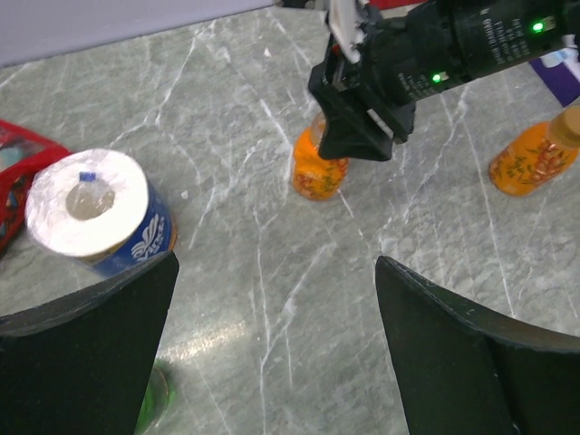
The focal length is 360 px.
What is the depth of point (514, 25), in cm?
19.4
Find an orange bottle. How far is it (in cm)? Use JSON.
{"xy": [317, 178], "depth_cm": 39.5}
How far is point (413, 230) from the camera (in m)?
0.432
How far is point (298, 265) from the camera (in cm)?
40.7
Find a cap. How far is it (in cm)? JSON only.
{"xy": [565, 127], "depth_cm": 36.3}
